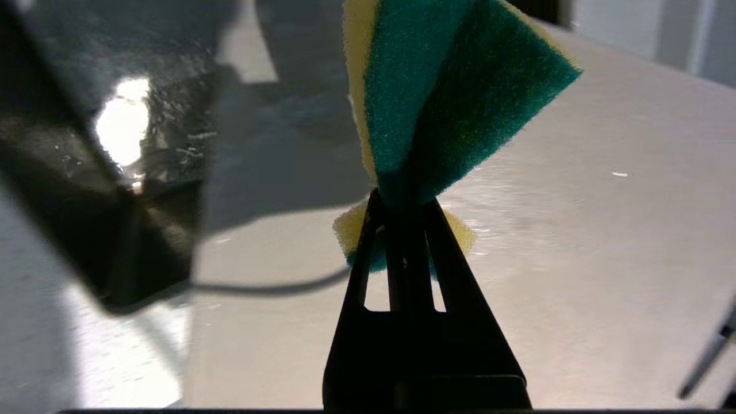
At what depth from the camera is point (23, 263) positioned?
0.818ft

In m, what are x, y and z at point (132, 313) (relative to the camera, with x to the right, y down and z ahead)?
(-0.183, 0.077, 0.287)

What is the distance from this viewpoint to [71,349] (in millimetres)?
271

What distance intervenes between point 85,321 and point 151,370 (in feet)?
0.218

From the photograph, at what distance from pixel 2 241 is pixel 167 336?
126mm

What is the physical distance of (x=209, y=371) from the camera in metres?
0.319

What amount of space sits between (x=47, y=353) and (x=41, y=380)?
22mm

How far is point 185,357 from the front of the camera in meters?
0.313

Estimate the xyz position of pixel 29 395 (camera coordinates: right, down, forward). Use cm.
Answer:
(-24.4, 13.1, 26.8)

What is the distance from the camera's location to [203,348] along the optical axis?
0.316 m

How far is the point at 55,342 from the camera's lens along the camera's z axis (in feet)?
0.870

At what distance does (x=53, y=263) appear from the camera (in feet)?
0.852

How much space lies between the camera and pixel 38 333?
25.8cm

